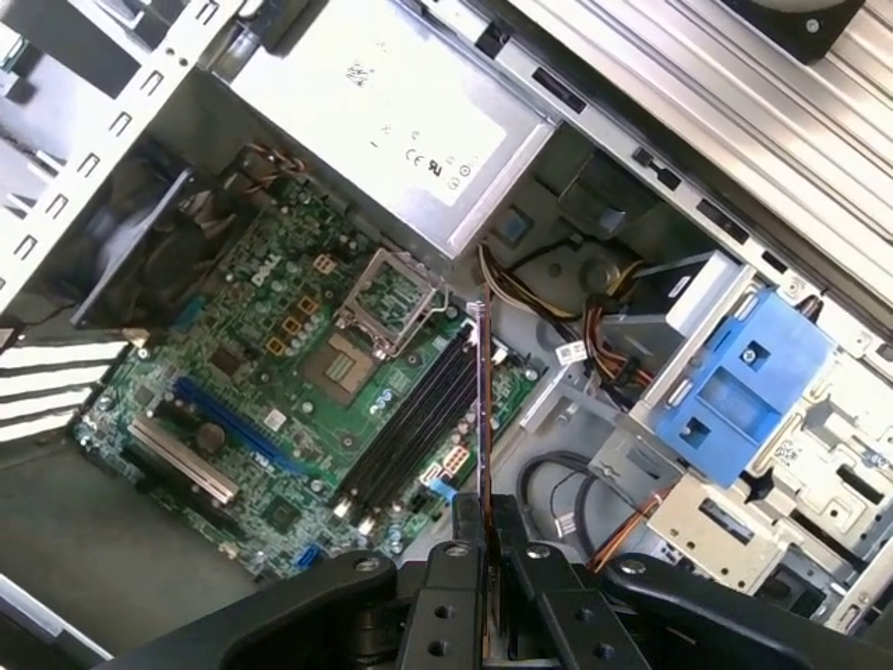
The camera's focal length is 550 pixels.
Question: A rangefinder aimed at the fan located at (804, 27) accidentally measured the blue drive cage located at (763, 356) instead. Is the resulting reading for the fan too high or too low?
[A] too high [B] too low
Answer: B

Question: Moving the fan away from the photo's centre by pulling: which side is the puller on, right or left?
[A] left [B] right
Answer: B

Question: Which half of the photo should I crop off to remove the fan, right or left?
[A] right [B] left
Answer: A

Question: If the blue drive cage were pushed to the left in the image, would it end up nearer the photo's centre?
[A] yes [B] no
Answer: A

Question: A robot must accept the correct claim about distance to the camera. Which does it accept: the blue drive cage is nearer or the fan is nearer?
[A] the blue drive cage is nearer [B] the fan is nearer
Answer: A

